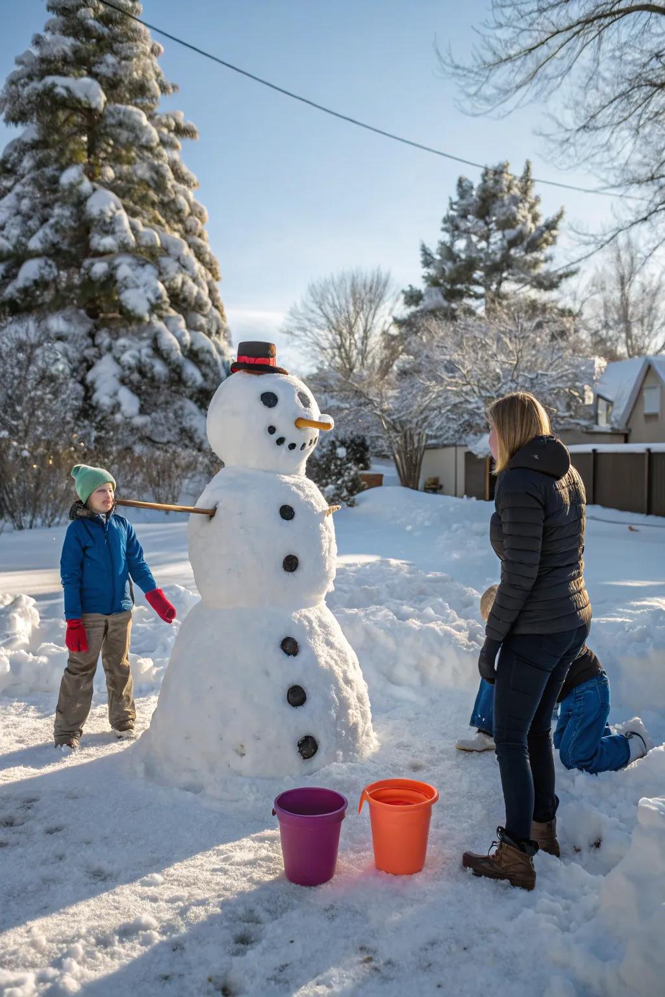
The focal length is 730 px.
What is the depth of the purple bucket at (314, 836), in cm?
262.5
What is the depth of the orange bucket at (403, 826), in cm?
269.7
